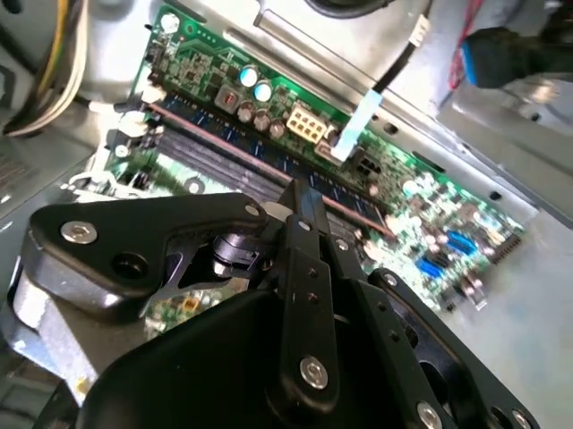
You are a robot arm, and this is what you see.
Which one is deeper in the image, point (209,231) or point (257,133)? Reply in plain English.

Point (257,133), I'd say.

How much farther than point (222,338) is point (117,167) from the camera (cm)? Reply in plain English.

13.2 cm, approximately.

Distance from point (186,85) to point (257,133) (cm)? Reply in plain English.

Around 4.3 cm, point to point.

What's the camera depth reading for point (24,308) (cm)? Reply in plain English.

Roughly 6.9 cm from the viewpoint.

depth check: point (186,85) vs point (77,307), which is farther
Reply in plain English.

Point (186,85), I'd say.

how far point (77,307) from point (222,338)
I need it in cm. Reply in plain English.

It comes to 2.8 cm.

